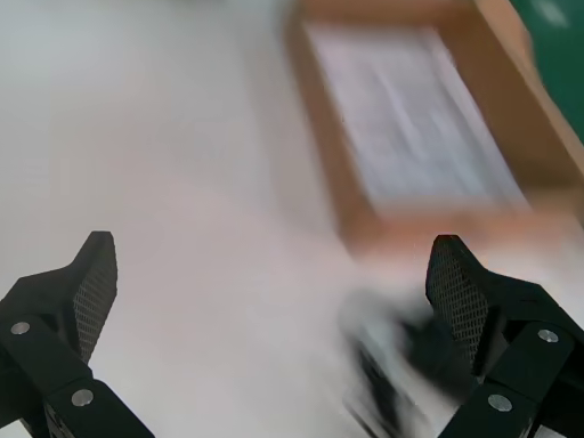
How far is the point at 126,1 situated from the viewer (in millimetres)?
432

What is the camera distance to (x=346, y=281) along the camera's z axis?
0.357 meters

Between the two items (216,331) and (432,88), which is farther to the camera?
(432,88)

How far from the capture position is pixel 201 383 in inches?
11.94

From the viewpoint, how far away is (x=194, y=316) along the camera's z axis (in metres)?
0.321

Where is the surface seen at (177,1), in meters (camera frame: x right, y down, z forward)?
(-0.106, -0.199, 0.447)

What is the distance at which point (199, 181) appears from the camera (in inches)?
14.38

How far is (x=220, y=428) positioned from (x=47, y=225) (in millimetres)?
173

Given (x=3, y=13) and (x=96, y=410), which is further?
(x=3, y=13)

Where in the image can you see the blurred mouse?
(432,345)

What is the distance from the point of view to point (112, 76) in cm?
39.1

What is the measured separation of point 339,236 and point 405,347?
89 mm

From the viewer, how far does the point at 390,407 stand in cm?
32.3

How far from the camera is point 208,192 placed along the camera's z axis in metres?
0.363

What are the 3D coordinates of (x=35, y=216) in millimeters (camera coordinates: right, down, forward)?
(-173, -2, 320)

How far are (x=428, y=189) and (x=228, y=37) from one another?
21.8cm

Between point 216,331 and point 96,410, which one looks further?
point 216,331

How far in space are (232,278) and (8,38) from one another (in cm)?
27.1
